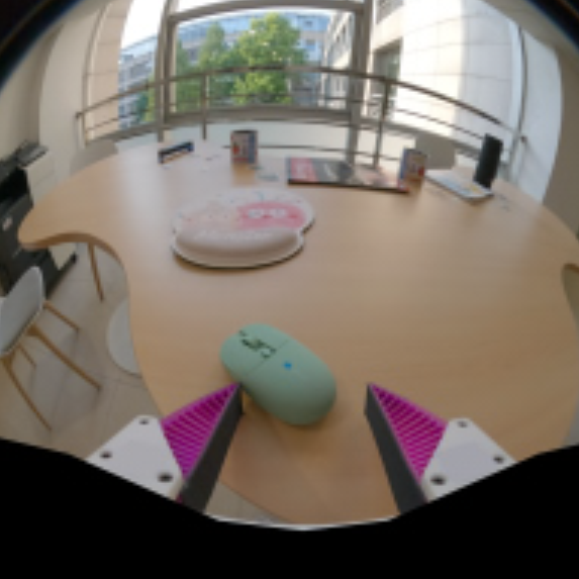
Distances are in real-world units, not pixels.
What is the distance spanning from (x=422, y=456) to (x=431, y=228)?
43.6cm

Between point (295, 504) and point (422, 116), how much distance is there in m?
2.328

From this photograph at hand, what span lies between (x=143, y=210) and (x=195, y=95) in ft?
5.903

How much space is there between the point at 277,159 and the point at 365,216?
37.0 cm

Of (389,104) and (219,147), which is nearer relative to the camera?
(219,147)

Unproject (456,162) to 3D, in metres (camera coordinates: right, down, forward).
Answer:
(1.092, -0.852, 1.347)

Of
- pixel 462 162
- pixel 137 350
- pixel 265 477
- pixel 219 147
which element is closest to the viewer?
pixel 265 477

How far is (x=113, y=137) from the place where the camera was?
1.715 metres

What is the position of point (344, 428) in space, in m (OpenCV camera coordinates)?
(0.040, 0.107, 0.180)

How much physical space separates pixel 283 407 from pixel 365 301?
0.157 meters

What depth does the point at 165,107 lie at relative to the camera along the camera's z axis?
1569 mm

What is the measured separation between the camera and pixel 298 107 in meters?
1.620

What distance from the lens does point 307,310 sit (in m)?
0.269

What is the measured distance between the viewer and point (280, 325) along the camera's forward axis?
10.00 inches

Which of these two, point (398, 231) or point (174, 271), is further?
point (398, 231)

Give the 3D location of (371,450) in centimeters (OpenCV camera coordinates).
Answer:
(6.0, 12.1, 16.6)

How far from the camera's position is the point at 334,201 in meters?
0.464

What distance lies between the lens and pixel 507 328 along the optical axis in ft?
0.824

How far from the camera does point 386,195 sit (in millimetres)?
510

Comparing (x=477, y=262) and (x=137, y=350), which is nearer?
(x=137, y=350)

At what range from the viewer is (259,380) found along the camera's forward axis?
178 mm

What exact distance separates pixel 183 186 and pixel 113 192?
217 millimetres

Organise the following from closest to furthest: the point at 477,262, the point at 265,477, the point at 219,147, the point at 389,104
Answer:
the point at 265,477, the point at 477,262, the point at 219,147, the point at 389,104
